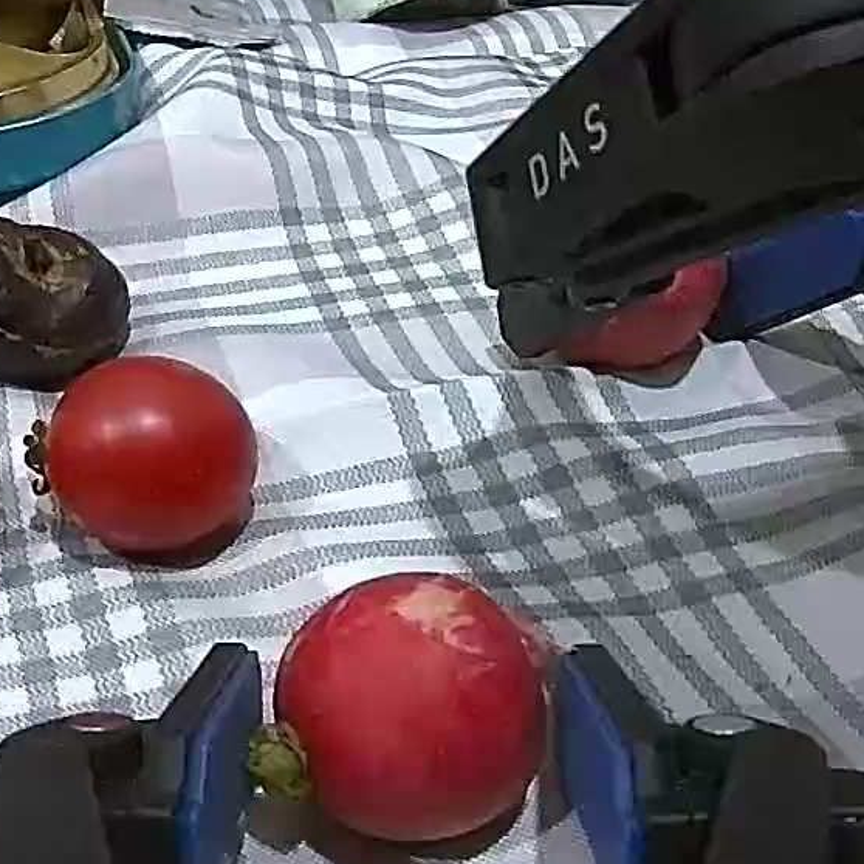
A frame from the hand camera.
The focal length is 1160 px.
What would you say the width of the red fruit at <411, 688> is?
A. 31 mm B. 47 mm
A. 31 mm
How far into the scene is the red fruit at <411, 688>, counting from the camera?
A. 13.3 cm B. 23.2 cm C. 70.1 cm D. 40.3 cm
A. 13.3 cm
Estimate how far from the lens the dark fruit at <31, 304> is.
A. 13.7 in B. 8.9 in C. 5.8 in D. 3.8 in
B. 8.9 in
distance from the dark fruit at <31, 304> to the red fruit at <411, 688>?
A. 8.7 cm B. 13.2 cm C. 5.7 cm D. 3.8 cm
B. 13.2 cm
